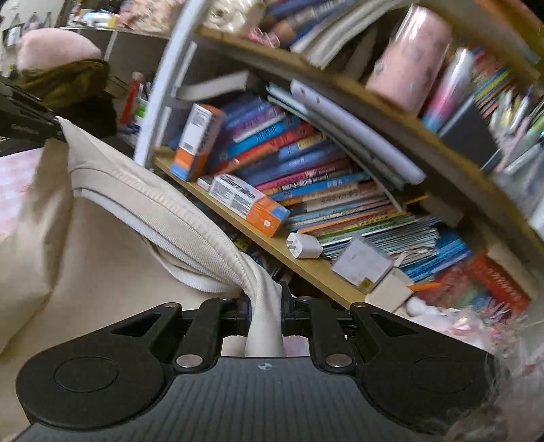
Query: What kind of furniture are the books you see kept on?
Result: Wooden shelves
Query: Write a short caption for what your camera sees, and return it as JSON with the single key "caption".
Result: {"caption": "A tilted view of a cluttered shelf behind a draped pale cloth and a black gripper"}
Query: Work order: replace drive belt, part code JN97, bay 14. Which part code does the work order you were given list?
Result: JN97
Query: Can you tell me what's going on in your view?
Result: Your black gripper is at the bottom of a tilted view, with a pale cloth draped in front of wooden shelves packed with books and small items.
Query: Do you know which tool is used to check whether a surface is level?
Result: A spirit level
Query: Estimate the distance that separates the spot at x=232, y=317 and the white charger plug at x=304, y=245. A rough figure will do. Answer in a sentence.
Result: The estimated distance from the white charger plug at x=304, y=245 to the spot at x=232, y=317 is 13 inches.
